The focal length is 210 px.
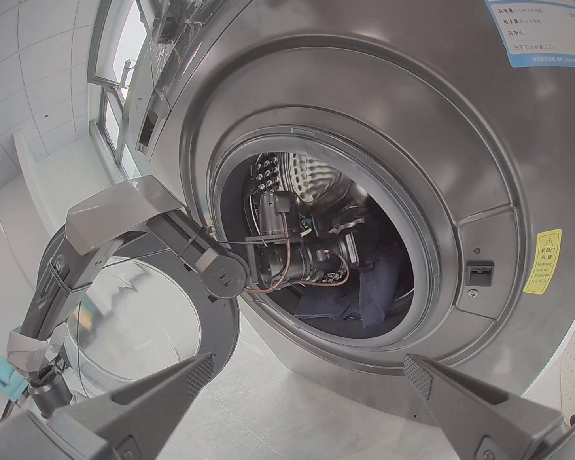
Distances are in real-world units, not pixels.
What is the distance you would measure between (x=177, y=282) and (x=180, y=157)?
0.216 m

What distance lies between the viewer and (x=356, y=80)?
0.368 ft

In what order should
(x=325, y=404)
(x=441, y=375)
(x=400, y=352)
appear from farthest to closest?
(x=325, y=404)
(x=400, y=352)
(x=441, y=375)

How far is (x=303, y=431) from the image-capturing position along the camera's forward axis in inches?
15.30

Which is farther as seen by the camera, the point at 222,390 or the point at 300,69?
the point at 222,390

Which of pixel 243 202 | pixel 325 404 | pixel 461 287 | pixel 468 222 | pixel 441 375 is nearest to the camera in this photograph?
pixel 441 375

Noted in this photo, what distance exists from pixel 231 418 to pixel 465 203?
0.799 meters

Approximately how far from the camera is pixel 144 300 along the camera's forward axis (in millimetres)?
321

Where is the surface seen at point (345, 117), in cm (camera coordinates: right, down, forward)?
(3.9, -8.0, 13.3)

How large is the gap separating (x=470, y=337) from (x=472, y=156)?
0.175 m

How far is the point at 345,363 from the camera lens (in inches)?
12.44

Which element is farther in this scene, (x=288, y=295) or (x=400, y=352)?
(x=288, y=295)

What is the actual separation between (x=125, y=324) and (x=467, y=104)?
52.8cm

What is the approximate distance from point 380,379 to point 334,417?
0.272 metres

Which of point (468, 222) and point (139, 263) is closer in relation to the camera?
point (468, 222)

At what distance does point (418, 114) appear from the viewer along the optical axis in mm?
100

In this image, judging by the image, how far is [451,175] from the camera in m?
0.106

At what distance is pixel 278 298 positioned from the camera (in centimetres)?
37.7

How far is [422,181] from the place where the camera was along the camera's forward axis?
122mm

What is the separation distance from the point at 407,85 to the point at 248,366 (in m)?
0.879

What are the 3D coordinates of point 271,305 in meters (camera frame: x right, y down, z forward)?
(-0.032, 0.143, 0.372)

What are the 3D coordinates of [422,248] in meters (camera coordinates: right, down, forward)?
(0.104, 0.013, 0.139)

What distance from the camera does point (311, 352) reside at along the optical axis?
1.223ft
